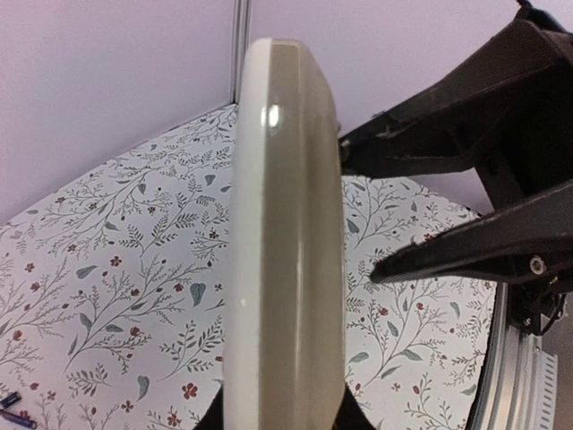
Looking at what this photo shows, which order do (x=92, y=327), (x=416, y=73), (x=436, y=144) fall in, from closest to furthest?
(x=436, y=144)
(x=92, y=327)
(x=416, y=73)

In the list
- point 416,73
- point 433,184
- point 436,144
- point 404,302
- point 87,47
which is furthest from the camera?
point 433,184

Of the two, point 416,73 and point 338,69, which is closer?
point 416,73

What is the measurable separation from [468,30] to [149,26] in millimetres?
603

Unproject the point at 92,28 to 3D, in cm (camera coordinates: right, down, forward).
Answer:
(-32.3, -30.9, 38.4)

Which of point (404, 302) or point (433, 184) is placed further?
point (433, 184)

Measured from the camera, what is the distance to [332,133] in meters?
0.068

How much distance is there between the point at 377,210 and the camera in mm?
504

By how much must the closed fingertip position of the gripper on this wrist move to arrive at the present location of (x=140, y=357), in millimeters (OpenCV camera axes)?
(-154, 105, 183)

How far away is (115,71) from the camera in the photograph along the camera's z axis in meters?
0.468

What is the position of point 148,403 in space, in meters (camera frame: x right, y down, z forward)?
(-0.135, 0.191, 0.242)

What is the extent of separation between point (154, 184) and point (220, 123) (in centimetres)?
25.5

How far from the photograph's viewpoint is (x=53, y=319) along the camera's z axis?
283 millimetres

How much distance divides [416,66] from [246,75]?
59.4 cm

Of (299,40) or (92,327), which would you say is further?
(299,40)

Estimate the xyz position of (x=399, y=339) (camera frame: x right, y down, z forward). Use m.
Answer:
(0.140, 0.155, 0.328)

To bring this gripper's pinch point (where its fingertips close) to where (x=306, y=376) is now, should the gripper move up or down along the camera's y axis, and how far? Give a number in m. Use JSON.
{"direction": "up", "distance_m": 0.025}

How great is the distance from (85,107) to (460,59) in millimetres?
698

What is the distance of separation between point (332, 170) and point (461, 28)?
0.585 meters

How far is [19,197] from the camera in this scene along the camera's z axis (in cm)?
39.6

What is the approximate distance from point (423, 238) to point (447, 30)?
0.392 meters

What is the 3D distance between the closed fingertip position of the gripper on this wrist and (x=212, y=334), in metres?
0.247

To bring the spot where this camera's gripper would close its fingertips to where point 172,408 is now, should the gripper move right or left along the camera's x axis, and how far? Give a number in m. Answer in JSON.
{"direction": "left", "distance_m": 0.109}

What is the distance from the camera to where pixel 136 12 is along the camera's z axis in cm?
43.8

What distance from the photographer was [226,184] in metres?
0.511

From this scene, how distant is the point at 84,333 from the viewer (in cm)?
28.2

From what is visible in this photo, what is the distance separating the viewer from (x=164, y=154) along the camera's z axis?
0.557 metres
